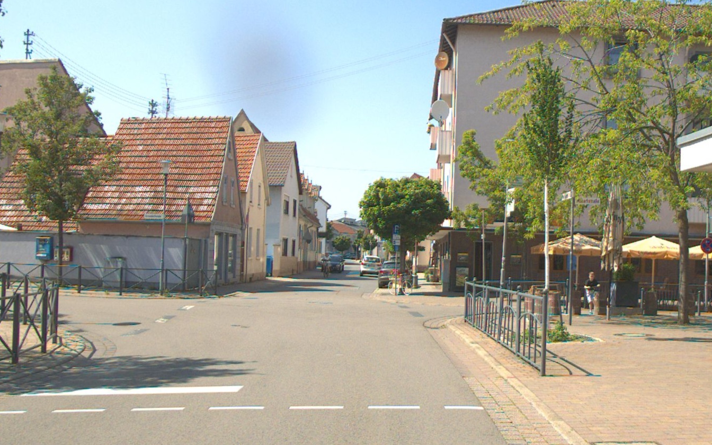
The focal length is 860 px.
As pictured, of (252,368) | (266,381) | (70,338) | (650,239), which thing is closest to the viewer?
(266,381)

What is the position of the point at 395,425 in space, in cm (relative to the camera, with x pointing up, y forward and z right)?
(-170, 749, 35)

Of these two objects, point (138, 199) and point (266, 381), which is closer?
point (266, 381)

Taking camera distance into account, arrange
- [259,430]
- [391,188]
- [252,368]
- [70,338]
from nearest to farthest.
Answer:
[259,430]
[252,368]
[70,338]
[391,188]

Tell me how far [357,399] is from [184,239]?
2579cm

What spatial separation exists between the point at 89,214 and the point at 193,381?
30841 mm

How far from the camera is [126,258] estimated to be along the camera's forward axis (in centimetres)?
3436

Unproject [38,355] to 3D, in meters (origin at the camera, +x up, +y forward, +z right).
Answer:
(-1.95, 13.48, -4.86)

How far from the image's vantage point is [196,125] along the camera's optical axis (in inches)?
1638

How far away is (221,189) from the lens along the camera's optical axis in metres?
39.4

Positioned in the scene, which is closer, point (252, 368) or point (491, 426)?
point (491, 426)

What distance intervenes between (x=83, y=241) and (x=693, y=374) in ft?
95.0

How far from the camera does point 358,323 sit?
788 inches

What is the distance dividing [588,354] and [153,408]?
677 centimetres

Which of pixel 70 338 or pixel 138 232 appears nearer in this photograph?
pixel 70 338

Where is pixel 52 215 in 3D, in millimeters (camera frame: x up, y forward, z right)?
(235, 33805, -11620)

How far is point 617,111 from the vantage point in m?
18.9

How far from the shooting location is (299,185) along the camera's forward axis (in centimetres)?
6579

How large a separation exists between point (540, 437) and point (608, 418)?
41.5 inches

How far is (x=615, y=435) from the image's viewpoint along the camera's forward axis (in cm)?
694

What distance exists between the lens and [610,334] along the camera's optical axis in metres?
16.0

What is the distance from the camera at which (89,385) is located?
10347 millimetres

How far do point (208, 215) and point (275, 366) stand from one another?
26683mm
